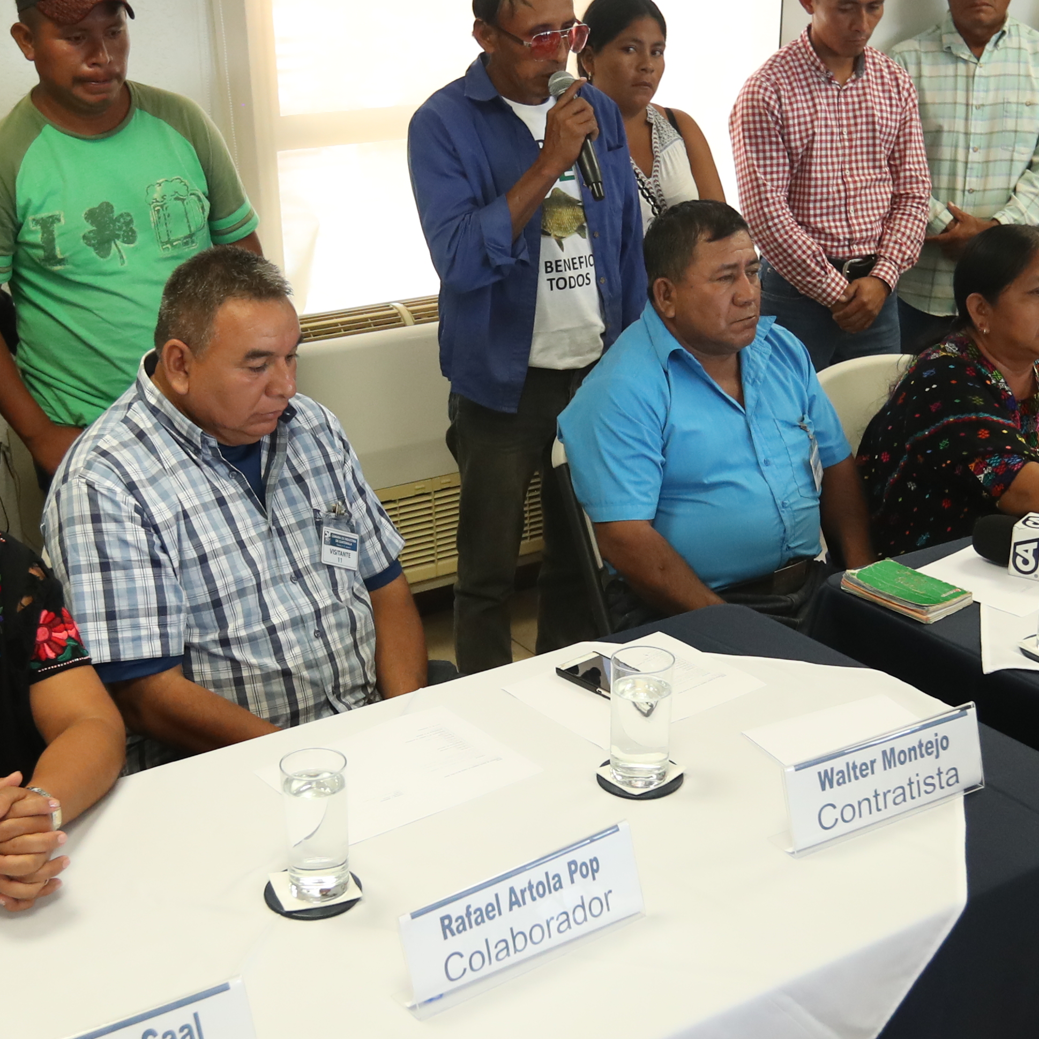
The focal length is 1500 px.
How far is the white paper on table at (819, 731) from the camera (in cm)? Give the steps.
Edge pixels: (763, 750), (907, 708)
True size: about 17.1 cm
Apparent size = sqrt((907 - 763)^2 + (750 - 708)^2) = 150 px
Depth = focal length * true size / apparent size = 1500 * 17.1 / 150 = 171.0 cm
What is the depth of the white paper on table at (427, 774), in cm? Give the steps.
Edge pixels: (350, 838), (540, 766)
True size: about 22.7 cm
Apparent size = sqrt((540 - 350)^2 + (838 - 766)^2) = 203 px
Depth = focal length * true size / apparent size = 1500 * 22.7 / 203 = 167.7 cm
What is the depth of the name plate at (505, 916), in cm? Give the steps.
Edge pixels: (407, 964), (635, 868)
True size: about 22.1 cm
Apparent size = sqrt((635 - 407)^2 + (964 - 868)^2) = 247 px
Depth = focal length * true size / apparent size = 1500 * 22.1 / 247 = 134.2 cm
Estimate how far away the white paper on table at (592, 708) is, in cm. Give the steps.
Edge pixels: (504, 689), (760, 682)
True size: about 31.5 cm
Apparent size = sqrt((760 - 504)^2 + (689 - 682)^2) = 256 px
Depth = focal length * true size / apparent size = 1500 * 31.5 / 256 = 184.6 cm
